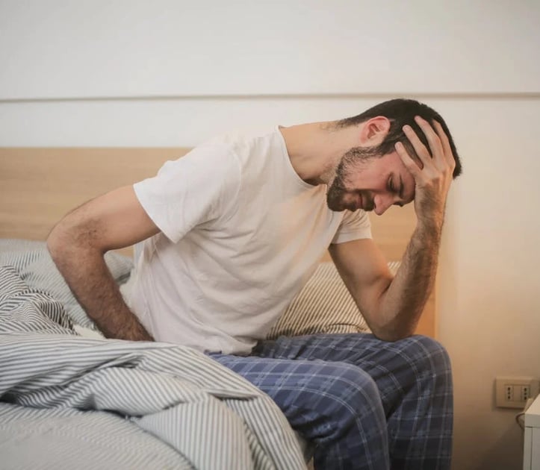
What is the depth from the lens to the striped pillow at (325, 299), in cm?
195.2
